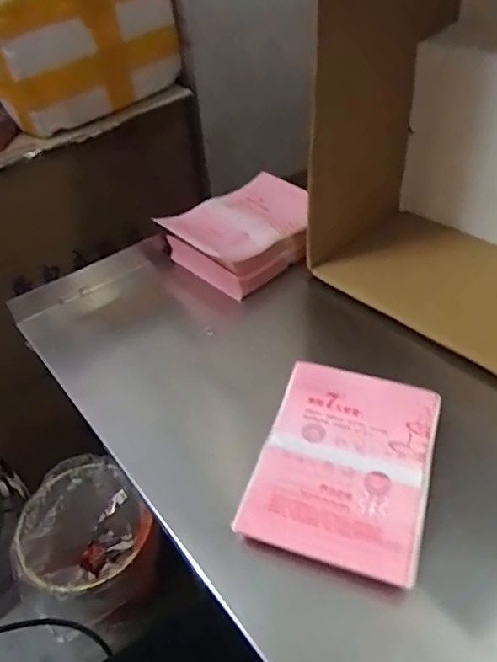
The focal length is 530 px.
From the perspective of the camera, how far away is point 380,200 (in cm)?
64.0

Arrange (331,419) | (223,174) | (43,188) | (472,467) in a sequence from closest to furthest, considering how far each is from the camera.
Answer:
(331,419)
(472,467)
(43,188)
(223,174)

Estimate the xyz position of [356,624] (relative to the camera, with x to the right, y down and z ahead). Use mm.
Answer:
(126, 343, 622)

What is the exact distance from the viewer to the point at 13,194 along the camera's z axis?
0.693m

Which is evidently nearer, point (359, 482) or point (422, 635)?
point (359, 482)

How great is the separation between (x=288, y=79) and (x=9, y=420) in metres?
0.888

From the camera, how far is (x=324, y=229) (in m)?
0.605

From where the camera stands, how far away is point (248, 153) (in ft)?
3.985

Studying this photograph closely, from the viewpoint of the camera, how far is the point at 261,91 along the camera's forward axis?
1101 millimetres

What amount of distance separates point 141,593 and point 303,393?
24.80 inches

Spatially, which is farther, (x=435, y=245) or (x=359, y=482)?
(x=435, y=245)

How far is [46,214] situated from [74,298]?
189mm

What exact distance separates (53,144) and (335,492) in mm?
607

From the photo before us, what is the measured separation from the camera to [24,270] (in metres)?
0.796

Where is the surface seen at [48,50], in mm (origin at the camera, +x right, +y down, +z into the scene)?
(-254, -356, 676)

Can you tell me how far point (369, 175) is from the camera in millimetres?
605

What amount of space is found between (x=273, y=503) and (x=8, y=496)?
3.070ft

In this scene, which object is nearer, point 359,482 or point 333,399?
point 359,482

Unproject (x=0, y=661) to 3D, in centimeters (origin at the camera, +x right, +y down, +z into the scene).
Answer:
(-47.9, 63.8, 102.8)

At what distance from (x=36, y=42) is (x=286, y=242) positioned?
39.2cm

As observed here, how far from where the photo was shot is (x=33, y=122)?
715 mm

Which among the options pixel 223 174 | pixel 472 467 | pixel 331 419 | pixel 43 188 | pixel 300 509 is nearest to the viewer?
pixel 300 509

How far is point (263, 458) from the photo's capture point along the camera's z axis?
0.413 m
